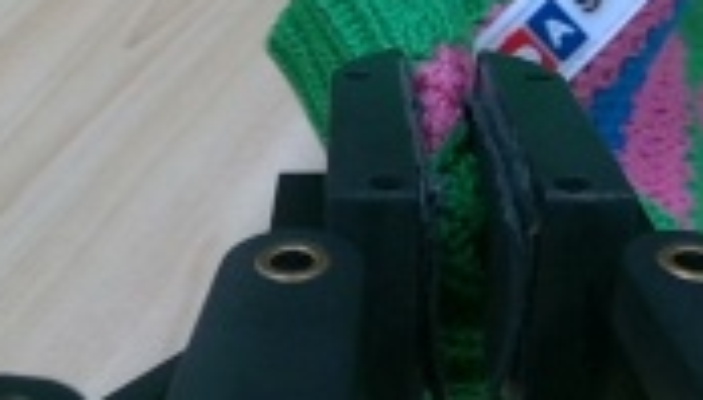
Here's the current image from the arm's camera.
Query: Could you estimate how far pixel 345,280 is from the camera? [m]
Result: 0.074 m
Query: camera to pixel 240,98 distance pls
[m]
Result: 0.237 m
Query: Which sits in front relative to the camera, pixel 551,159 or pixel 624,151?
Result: Pixel 551,159
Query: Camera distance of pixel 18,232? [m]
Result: 0.224 m
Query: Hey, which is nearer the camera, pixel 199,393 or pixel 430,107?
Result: Pixel 199,393
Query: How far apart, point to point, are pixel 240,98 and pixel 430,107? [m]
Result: 0.136 m
